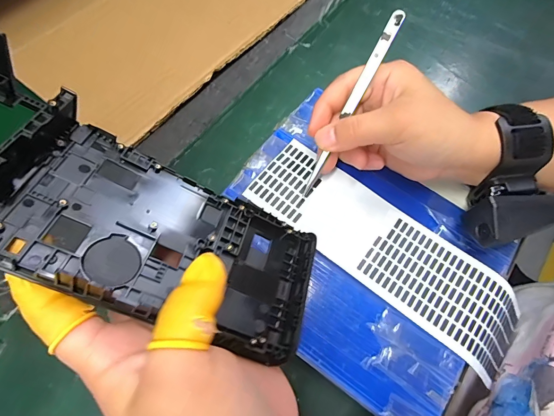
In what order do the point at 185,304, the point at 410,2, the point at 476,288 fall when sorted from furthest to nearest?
the point at 410,2 > the point at 476,288 > the point at 185,304

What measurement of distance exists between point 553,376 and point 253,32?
34.6 cm

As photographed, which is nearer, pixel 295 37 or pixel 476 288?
pixel 476 288

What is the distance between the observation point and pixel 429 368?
21.7 centimetres

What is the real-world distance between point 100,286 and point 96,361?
29 mm

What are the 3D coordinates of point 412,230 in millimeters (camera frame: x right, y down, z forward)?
(102, 17, 252)

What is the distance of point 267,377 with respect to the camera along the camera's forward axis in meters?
0.16

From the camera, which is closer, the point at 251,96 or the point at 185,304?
the point at 185,304

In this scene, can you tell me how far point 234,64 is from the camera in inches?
12.74

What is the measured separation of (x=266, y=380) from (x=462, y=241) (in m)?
0.18

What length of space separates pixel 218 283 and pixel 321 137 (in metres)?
0.13

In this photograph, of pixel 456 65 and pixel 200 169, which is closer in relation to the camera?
pixel 200 169

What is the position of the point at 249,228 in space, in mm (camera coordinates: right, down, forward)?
(-15, 11, 190)

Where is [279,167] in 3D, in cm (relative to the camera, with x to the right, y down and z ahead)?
(0.3, -3.2, 26.8)

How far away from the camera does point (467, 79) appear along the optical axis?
32.4 cm

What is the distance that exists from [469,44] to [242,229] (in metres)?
0.32

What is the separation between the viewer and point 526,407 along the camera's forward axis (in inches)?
7.42

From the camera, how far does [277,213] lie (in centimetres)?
25.4

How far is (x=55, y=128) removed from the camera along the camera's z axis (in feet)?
0.55

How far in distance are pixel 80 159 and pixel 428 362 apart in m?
0.23

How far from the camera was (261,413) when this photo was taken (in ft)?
0.43

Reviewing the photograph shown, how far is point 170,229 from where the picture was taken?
0.17 meters

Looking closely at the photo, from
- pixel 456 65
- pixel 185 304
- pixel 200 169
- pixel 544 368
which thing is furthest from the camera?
pixel 456 65
